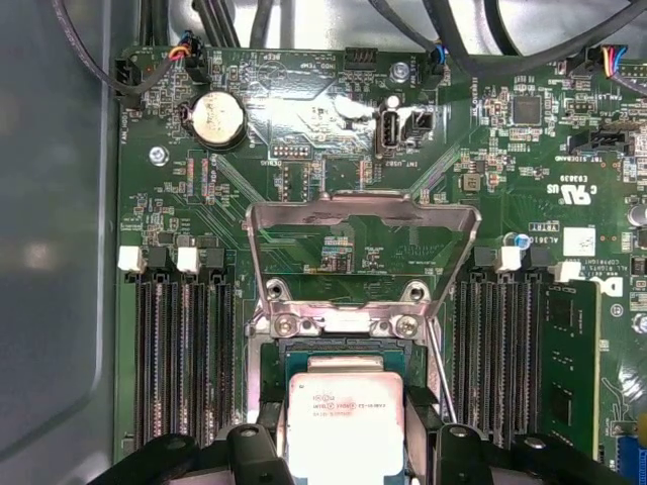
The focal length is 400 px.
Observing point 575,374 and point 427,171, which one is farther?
point 427,171

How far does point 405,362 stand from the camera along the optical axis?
0.510 feet

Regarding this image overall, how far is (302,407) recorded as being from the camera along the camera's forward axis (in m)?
0.148

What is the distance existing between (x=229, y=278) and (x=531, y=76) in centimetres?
14.7

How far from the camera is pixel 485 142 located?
16.1 cm

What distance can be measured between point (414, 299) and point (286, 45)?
4.80 inches

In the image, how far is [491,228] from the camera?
0.529 feet

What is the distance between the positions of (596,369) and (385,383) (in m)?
0.069

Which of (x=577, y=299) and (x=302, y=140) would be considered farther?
(x=302, y=140)

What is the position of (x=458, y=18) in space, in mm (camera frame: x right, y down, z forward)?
(60, -101, 175)

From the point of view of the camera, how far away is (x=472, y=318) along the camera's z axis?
15.9 centimetres

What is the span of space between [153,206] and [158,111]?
38 millimetres

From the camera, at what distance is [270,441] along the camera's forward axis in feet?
0.334

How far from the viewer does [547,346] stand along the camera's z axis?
0.500 feet

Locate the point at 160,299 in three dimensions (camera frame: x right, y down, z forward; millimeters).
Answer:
(-63, 20, 155)

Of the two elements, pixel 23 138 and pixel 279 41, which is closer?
pixel 23 138

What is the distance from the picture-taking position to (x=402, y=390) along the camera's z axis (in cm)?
15.0

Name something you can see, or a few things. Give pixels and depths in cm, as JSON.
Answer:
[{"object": "bare motherboard", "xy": [302, 152], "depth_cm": 16.0}, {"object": "metal load plate", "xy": [365, 214], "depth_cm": 15.7}, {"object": "cpu", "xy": [344, 419], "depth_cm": 14.9}]
